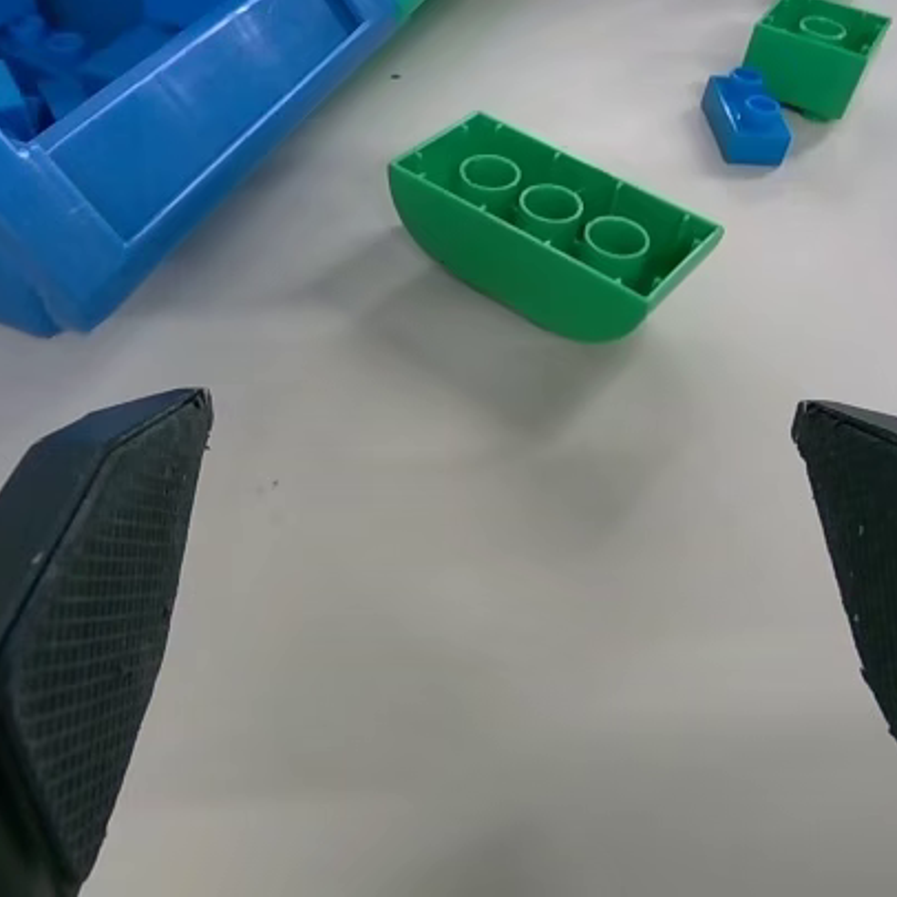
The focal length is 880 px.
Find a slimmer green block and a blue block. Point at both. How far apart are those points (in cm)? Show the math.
Slimmer green block: pixel (544, 233), depth ≈ 17.8 cm
Blue block: pixel (745, 122), depth ≈ 23.5 cm
Offset in the image plane ≈ 7.2 cm
Depth offset = 23.5 - 17.8 = 5.7 cm
Straight-line distance = sqrt(offset in the image plane^2 + depth offset^2) = sqrt(7.2^2 + 5.7^2) = 9.2 cm
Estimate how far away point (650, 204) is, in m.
0.182
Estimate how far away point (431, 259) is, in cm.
20.2
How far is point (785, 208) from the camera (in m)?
0.225
